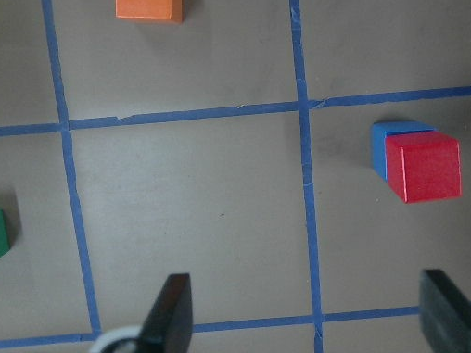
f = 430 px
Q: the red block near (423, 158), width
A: Probably around 5.9cm.
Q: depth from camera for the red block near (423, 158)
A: 35.2cm.
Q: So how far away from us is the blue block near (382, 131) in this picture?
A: 40.7cm.
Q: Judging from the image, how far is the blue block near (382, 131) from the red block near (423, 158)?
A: 6.3cm or so.
